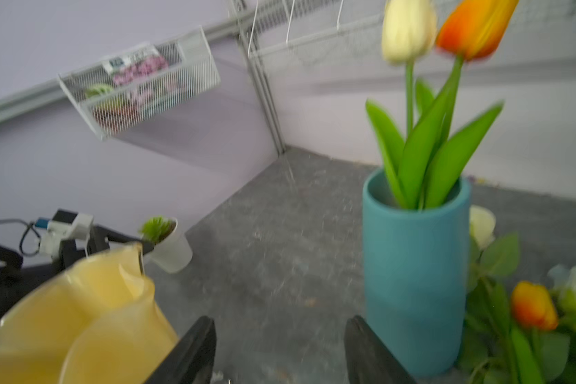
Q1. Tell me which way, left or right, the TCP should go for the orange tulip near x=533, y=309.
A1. right

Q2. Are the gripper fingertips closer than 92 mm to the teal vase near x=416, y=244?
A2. nope

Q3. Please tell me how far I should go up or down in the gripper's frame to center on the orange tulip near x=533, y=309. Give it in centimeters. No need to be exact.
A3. down 11 cm

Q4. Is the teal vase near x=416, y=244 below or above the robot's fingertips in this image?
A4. above

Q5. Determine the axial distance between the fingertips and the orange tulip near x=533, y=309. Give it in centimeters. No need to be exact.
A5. 10 cm

